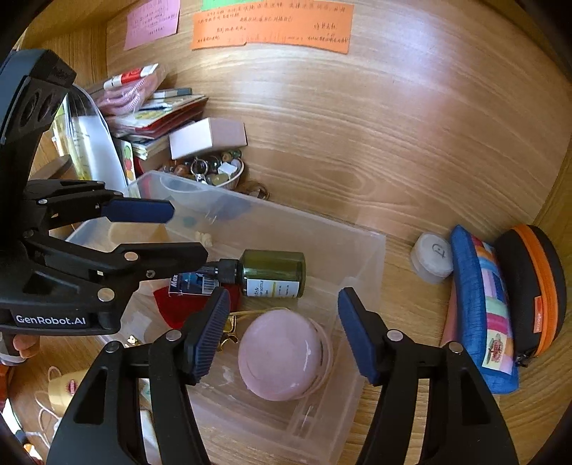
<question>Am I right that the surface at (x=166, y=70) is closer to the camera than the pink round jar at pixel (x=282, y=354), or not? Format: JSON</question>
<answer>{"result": false}</answer>
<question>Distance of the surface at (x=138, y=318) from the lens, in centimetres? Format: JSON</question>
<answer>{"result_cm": 16.8}</answer>
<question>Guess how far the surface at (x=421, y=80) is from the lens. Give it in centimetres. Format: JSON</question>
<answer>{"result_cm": 14.7}</answer>
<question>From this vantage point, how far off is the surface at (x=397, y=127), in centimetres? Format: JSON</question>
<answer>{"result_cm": 19.3}</answer>
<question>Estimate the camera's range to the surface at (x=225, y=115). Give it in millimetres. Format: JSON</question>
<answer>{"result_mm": 260}</answer>
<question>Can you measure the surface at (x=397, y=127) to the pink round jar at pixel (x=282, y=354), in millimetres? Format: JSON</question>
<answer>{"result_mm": 237}</answer>
